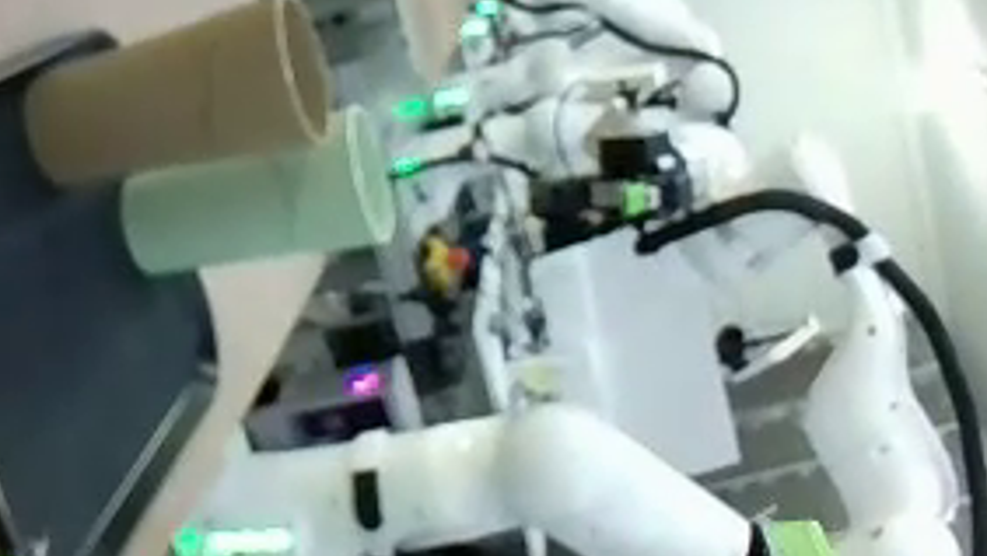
> What would you say the width of the tall tan cup at pixel (225, 85) is?
about 6.9cm
> Report the longest visible dimension of the tall tan cup at pixel (225, 85).
about 17.2cm
